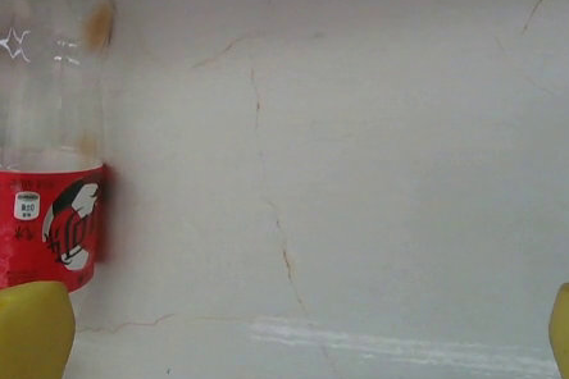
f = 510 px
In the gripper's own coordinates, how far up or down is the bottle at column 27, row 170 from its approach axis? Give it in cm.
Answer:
Down 5.1 centimetres.
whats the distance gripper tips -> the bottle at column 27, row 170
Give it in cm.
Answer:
19.3 centimetres.
